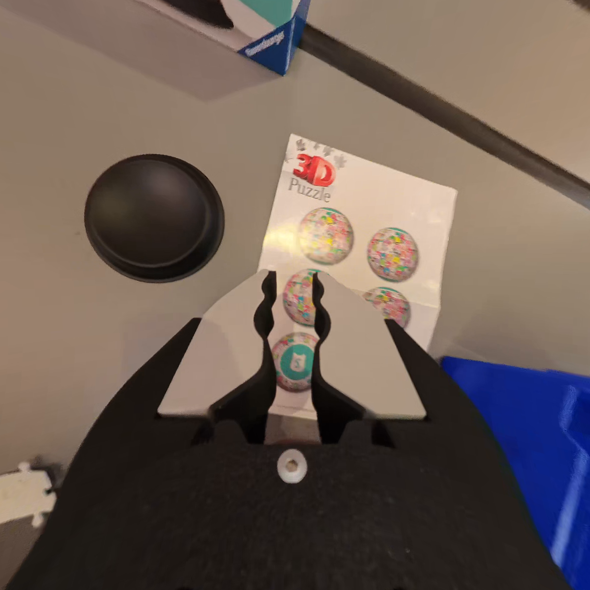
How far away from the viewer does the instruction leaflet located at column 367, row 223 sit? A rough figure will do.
Around 20 cm.

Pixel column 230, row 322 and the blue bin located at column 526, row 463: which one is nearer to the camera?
Pixel column 230, row 322, I think.

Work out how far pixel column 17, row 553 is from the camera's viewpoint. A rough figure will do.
The camera is 16 cm from pixel column 17, row 553.

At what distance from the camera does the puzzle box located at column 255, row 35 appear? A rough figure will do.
Maybe 17 cm.

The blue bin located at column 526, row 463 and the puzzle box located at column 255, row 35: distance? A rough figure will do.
Around 30 cm.

